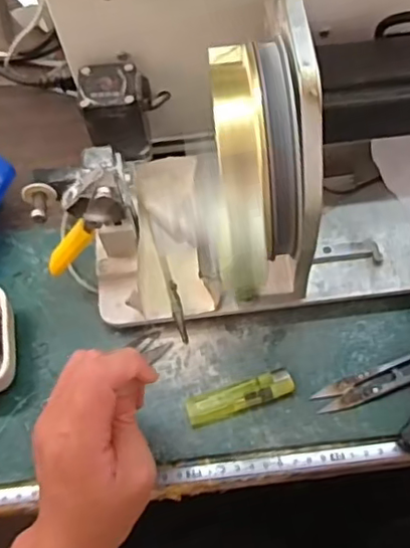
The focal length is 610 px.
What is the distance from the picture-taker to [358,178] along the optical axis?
19.22 inches

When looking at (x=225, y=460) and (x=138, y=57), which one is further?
(x=138, y=57)

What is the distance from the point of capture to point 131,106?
440mm

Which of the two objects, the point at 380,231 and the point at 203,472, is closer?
the point at 203,472

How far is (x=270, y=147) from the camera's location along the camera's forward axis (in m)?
0.303

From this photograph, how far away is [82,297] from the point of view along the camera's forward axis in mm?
485

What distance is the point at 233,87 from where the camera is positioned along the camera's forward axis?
1.036ft

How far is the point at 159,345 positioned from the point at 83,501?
0.149m

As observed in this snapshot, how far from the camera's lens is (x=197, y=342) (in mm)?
462

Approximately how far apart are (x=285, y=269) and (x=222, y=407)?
0.351ft

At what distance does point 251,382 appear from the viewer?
43.5cm

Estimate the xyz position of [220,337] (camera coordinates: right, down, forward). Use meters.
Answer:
(0.012, 0.048, 0.462)

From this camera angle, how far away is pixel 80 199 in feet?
1.231

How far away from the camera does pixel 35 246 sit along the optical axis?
0.511 metres

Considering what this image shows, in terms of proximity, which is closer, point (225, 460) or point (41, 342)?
point (225, 460)

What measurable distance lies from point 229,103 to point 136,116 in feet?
0.507

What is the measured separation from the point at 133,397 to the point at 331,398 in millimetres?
150

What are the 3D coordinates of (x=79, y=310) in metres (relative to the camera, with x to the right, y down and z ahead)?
(-0.097, 0.028, 0.479)

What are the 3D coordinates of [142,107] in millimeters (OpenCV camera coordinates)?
(-45, -120, 450)

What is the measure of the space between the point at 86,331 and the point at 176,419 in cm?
10.0

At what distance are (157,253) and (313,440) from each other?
0.181m

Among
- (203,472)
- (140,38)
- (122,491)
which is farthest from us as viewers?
(140,38)

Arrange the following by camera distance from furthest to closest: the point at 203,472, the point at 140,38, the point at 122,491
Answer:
the point at 140,38
the point at 203,472
the point at 122,491
